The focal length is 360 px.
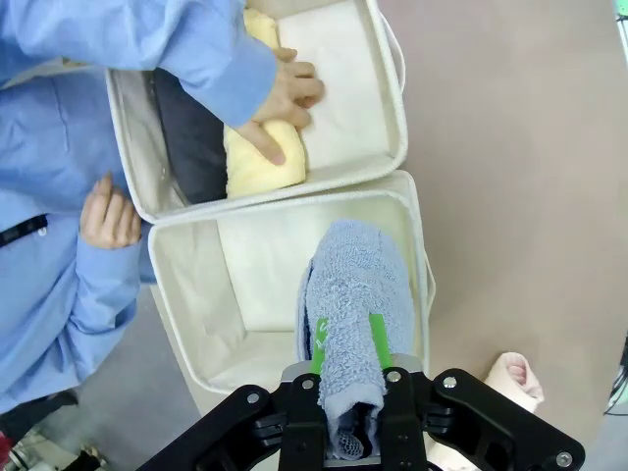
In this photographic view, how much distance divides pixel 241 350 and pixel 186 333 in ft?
0.31

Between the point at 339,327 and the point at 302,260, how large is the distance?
1.100 feet

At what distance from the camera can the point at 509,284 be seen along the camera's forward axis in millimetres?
411

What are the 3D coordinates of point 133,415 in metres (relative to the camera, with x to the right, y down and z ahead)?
(-1.340, 1.319, 2.207)

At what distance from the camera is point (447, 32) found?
34.6cm

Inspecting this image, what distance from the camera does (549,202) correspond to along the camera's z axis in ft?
1.22

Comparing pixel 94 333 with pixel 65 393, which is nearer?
pixel 94 333

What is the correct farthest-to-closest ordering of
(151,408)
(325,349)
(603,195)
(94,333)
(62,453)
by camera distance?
(62,453) → (151,408) → (94,333) → (603,195) → (325,349)

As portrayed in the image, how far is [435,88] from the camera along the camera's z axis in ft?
1.22

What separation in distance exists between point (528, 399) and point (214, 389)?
1.334 ft

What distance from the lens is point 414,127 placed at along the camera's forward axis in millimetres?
390

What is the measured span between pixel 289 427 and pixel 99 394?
2998 mm

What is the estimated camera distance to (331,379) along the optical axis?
10.5cm

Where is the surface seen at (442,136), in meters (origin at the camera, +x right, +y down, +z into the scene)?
(0.151, -0.120, 0.385)

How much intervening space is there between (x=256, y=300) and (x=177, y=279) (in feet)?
0.43

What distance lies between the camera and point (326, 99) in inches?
15.82

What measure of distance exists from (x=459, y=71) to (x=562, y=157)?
0.17m

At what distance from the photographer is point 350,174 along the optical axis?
30.2cm

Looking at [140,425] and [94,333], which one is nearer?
[94,333]

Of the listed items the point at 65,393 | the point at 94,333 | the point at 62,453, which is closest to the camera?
the point at 94,333

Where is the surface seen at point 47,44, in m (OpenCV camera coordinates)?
(-0.219, -0.161, 0.201)

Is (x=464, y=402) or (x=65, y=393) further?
(x=65, y=393)

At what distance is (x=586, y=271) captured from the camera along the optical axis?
0.38m
